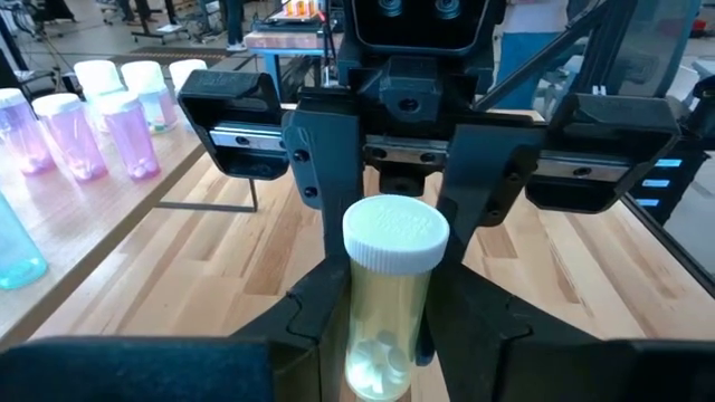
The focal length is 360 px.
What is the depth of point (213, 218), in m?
0.475
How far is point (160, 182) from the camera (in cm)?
27.9
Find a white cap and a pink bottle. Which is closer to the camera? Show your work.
White cap: at (396, 229), depth ≈ 9.4 cm
Pink bottle: at (58, 107), depth ≈ 24.3 cm
Comparison: 9.4 < 24.3
Answer: white cap
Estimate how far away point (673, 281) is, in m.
0.385
